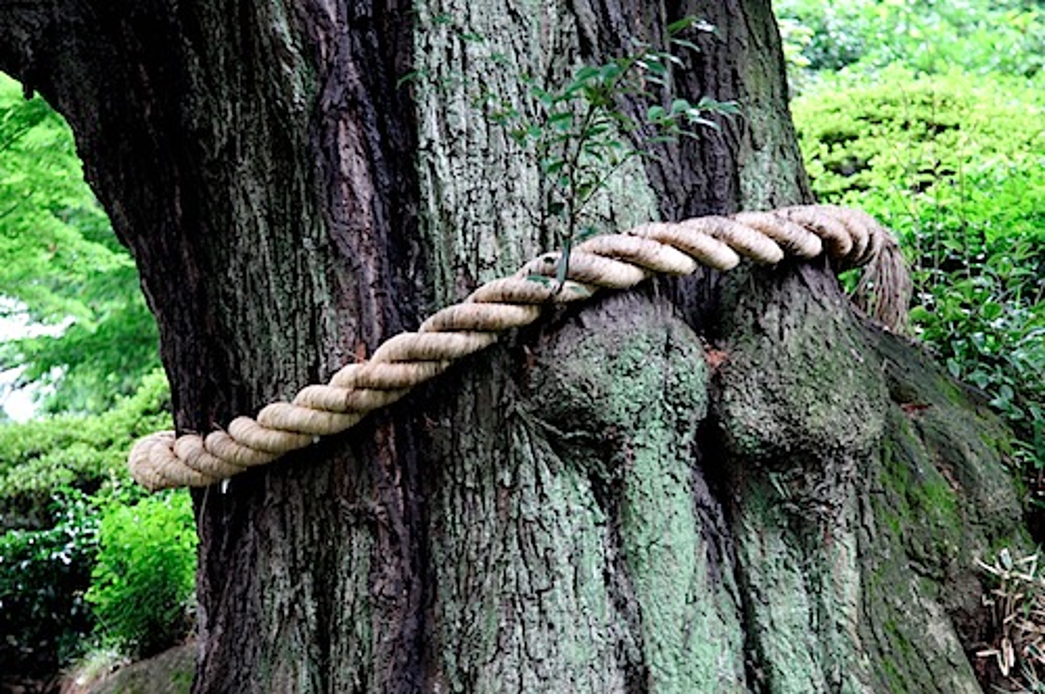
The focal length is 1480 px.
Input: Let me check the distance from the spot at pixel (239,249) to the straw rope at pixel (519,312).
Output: It's about 0.71 metres.
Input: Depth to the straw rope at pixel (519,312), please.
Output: Close to 2.80 metres.
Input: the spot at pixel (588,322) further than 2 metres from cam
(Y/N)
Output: Y
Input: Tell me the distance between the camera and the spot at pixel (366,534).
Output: 2.97 metres or so.
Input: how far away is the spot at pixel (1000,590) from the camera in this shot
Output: It's 3.30 metres away.
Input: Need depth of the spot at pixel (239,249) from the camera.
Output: I'd say 3.15 metres.
